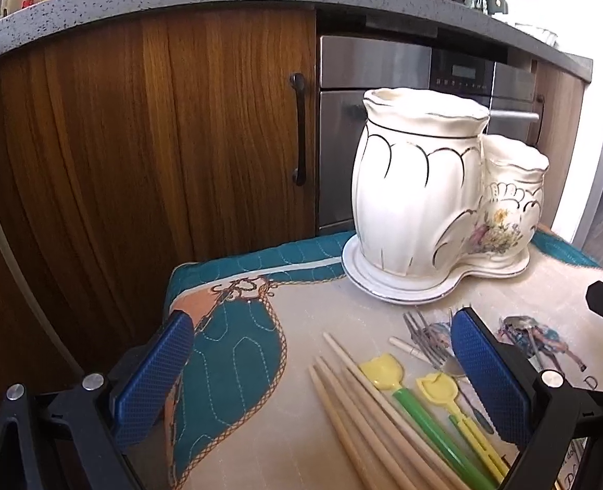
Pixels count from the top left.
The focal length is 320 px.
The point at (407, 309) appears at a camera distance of 237 millimetres.
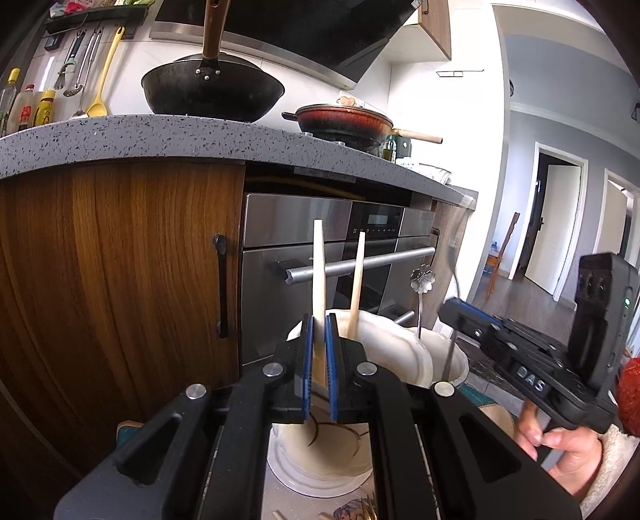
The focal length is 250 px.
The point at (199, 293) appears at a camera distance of 295 millimetres.
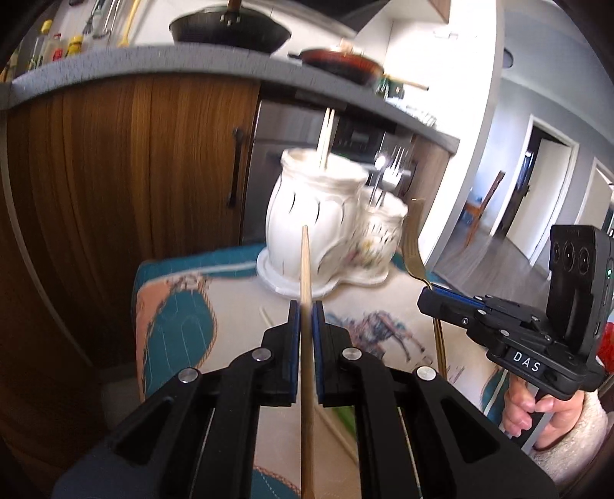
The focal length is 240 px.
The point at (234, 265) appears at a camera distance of 289 millimetres.
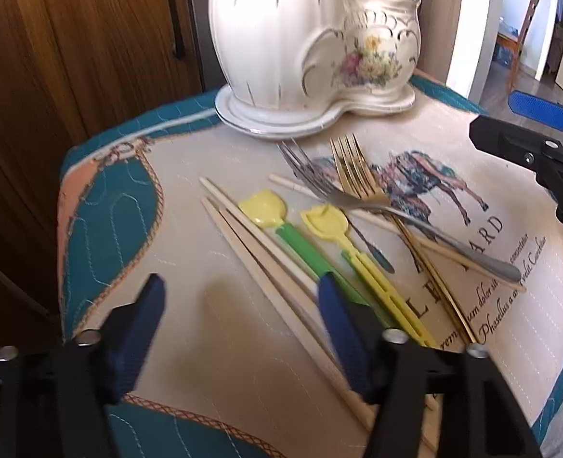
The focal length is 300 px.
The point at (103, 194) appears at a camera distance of 176 millimetres.
